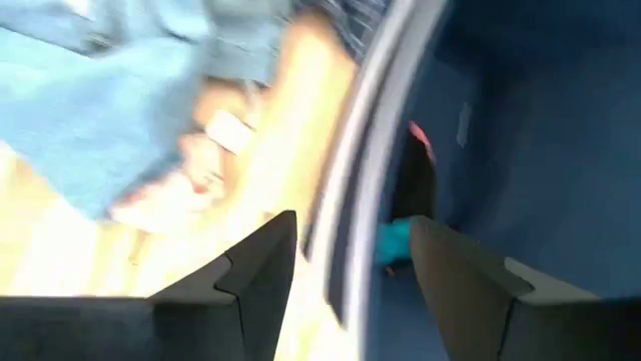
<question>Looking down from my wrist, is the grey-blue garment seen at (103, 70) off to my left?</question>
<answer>yes</answer>
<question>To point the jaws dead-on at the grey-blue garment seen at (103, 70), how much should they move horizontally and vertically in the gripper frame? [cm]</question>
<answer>19.8cm left, 4.8cm up</answer>
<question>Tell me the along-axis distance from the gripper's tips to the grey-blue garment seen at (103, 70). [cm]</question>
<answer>approximately 19.6cm</answer>
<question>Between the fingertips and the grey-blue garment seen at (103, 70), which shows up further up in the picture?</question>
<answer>the grey-blue garment seen at (103, 70)</answer>
